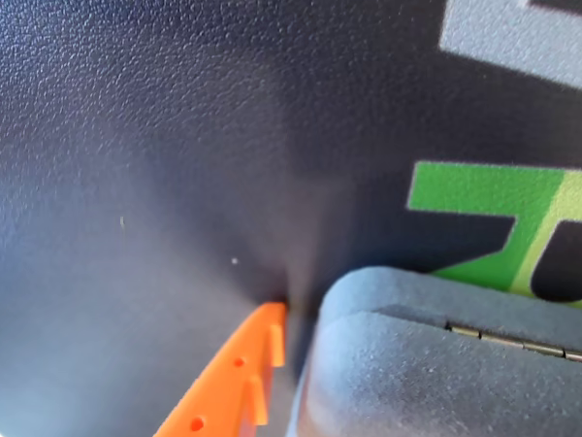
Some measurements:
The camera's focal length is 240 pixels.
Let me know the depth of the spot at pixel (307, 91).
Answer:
around 3.2 inches
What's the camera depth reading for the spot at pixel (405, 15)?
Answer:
around 2.8 inches
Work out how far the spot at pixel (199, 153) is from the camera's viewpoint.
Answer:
around 3.6 inches
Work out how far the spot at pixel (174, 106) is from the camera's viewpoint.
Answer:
around 3.4 inches
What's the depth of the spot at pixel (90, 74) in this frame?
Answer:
around 3.3 inches
